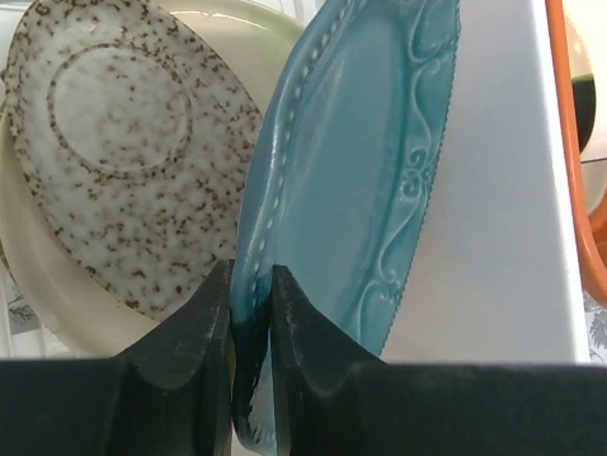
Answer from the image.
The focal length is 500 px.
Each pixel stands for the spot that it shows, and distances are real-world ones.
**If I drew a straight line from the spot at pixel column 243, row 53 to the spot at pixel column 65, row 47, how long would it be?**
9.0 centimeters

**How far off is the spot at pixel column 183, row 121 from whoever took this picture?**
24.0 centimeters

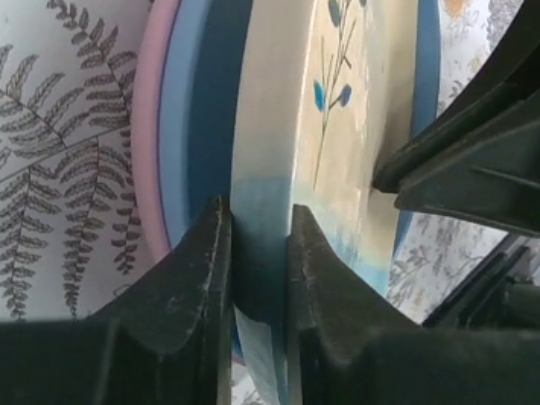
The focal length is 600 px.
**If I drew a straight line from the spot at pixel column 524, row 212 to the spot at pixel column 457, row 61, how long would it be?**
18.4 centimeters

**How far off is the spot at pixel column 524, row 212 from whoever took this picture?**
26.9 centimeters

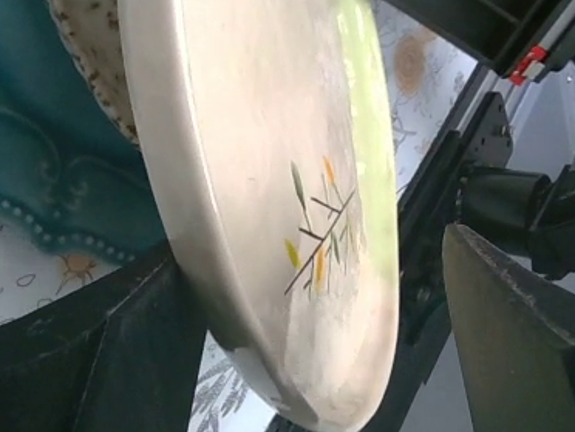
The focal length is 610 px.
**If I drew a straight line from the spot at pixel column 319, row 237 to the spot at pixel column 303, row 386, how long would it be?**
4.6 centimeters

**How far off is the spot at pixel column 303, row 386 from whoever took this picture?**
14.9 centimeters

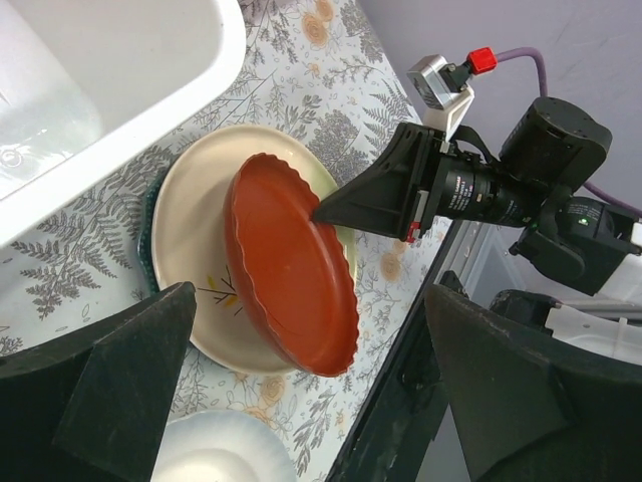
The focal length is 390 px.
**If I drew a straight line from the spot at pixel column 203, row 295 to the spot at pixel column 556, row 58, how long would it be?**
52.2 centimeters

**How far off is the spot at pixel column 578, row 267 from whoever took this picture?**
32.9 centimeters

